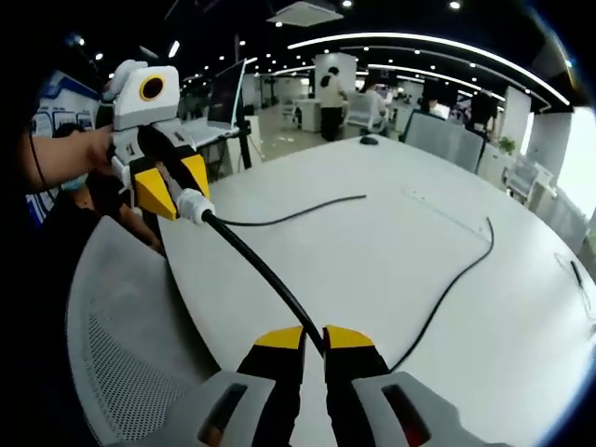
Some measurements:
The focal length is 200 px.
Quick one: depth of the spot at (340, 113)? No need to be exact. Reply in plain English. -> 3069 millimeters, roughly.
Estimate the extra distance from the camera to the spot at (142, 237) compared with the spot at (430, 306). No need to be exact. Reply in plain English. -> 353 millimeters behind.
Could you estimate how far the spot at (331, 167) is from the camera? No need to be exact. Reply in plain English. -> Roughly 643 millimeters from the viewpoint.
